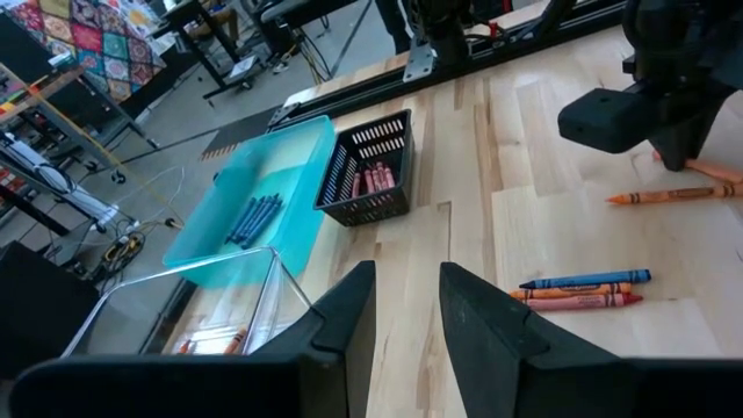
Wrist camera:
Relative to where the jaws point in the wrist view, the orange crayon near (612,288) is 0.092 m down.
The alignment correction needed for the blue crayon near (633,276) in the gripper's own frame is 0.180 m right and 0.084 m down.
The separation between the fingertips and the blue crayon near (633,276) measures 0.247 m.
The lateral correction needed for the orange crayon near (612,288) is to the right.
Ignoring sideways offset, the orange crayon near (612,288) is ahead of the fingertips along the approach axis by 0.145 m.
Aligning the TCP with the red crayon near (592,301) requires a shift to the right.
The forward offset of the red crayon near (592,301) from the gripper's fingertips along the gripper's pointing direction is 0.142 m.
